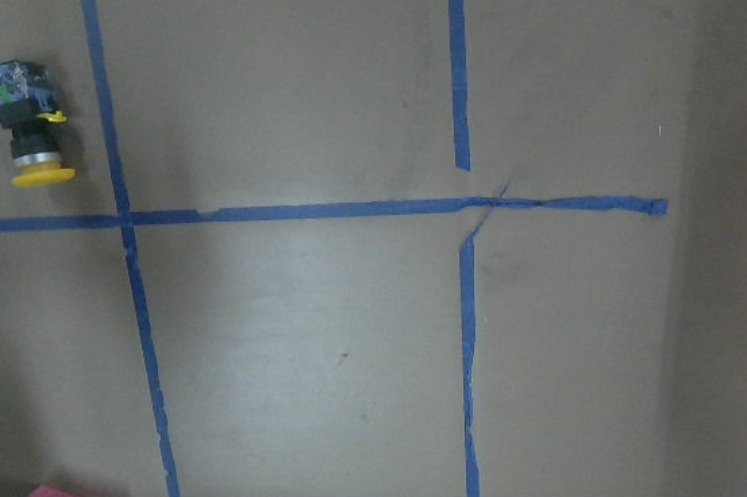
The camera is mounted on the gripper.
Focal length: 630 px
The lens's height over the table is 16.9 inches.
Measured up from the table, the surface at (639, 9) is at 0.0 inches.
